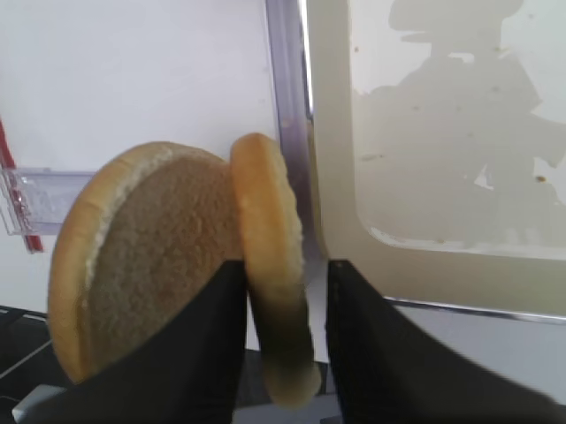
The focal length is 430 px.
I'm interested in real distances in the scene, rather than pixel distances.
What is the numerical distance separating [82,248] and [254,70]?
95 mm

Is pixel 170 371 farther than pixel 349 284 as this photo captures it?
No

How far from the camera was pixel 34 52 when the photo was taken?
0.207 metres

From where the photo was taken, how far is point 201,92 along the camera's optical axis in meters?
0.185

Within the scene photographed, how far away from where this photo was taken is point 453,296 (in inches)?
6.08

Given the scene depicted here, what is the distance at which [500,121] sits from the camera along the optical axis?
149 mm

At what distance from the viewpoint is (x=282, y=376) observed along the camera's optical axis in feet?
0.382

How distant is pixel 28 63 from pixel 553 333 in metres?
0.260

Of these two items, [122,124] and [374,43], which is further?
[122,124]

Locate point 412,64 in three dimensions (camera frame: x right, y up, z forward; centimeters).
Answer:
(4.5, 4.4, 15.1)

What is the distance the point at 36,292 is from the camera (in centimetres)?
27.6

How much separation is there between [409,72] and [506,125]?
37 millimetres

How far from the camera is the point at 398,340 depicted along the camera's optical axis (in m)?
0.076

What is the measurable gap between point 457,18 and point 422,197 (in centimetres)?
6.4

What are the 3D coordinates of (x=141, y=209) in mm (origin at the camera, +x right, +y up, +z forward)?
(-43, -6, 131)

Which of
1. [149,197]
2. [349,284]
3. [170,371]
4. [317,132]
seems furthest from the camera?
[317,132]

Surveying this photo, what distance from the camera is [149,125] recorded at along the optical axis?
20.0 centimetres

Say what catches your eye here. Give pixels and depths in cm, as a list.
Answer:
- tray (425, 256): 17.2 cm
